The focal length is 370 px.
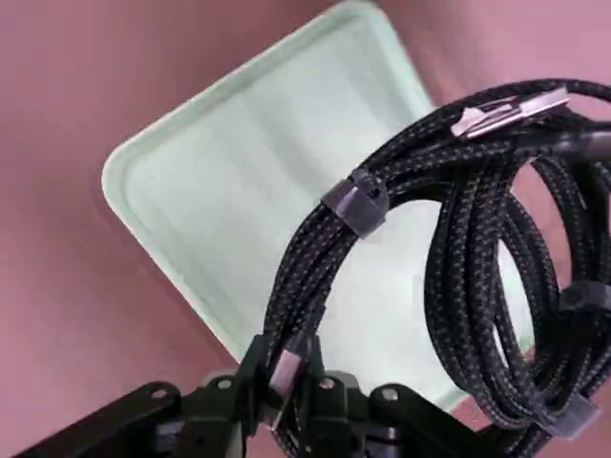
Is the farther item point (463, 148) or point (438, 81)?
point (438, 81)

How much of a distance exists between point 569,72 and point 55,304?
0.50m

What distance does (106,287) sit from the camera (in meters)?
0.30

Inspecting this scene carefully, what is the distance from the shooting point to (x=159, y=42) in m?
0.28

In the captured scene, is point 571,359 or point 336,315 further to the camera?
point 336,315

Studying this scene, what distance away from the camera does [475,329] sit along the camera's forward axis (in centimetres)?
11.7

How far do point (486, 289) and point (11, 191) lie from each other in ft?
1.07

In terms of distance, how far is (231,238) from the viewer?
316 millimetres

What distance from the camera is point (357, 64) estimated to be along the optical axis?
1.020 ft

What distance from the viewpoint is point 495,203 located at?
116 mm

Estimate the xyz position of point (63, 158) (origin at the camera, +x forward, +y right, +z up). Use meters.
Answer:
(0.280, -0.186, 0.058)

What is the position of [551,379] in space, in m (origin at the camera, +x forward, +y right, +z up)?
(0.140, 0.093, -0.055)

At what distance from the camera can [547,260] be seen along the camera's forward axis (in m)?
0.15

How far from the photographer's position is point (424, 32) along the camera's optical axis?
1.039 feet

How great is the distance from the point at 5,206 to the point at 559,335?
360mm

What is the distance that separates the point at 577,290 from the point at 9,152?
0.36 meters

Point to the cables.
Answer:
(329, 252)
